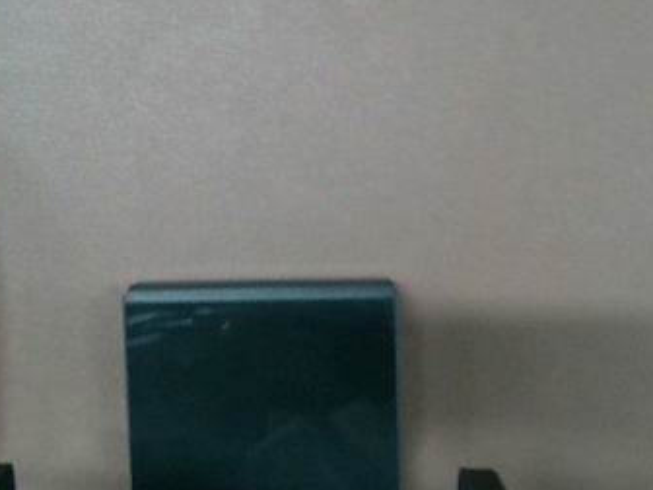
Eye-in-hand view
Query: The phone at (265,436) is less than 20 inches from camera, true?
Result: Yes.
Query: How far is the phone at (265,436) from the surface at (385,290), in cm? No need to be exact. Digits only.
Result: 5
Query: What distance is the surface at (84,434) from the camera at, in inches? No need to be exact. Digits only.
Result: 8
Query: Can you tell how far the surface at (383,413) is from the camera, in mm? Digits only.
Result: 197
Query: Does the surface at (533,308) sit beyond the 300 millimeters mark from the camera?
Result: No.
